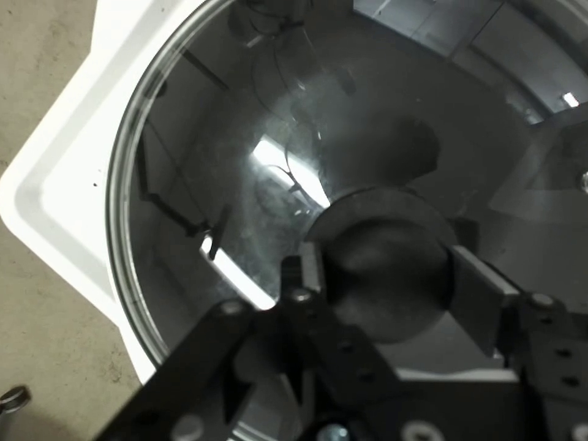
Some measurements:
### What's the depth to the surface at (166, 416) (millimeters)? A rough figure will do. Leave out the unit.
83

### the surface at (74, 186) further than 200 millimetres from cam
Yes

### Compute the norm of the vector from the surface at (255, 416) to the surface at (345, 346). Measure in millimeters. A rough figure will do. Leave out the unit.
116

